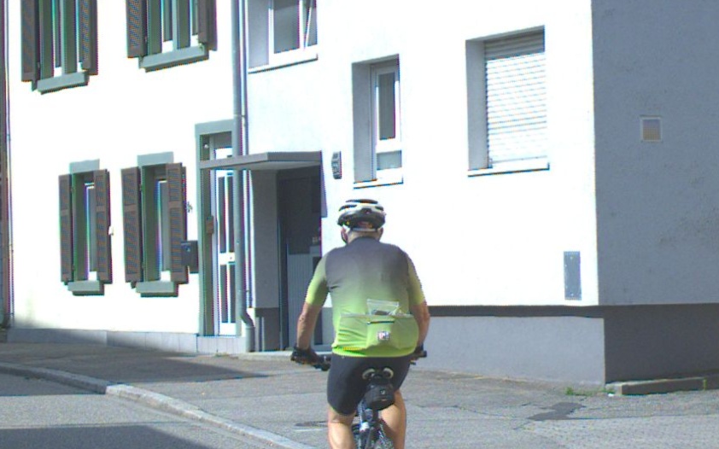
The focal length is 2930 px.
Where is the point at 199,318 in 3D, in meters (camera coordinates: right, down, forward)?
(-2.11, 1.24, 38.53)

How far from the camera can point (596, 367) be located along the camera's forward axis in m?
28.4

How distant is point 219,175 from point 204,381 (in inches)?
282

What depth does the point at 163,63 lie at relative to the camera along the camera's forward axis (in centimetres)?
3964

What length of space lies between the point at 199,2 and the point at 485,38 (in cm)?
871

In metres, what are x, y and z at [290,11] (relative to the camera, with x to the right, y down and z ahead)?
(-0.84, -2.59, 35.94)

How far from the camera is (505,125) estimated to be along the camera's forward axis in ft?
99.2

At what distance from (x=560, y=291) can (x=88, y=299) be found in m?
15.2

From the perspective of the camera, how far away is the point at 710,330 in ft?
91.9

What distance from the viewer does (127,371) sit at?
33538 mm

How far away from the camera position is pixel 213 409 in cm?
2721

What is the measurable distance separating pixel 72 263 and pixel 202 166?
18.7 ft

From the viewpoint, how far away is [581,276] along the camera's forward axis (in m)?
28.4

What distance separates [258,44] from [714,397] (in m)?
11.1

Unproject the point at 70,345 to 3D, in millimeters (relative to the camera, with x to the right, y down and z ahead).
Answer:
(-4022, 1669, 40787)

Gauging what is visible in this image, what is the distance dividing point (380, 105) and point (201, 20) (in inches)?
231

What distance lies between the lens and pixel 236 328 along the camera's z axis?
37.6 m

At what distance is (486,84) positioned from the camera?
99.5 ft
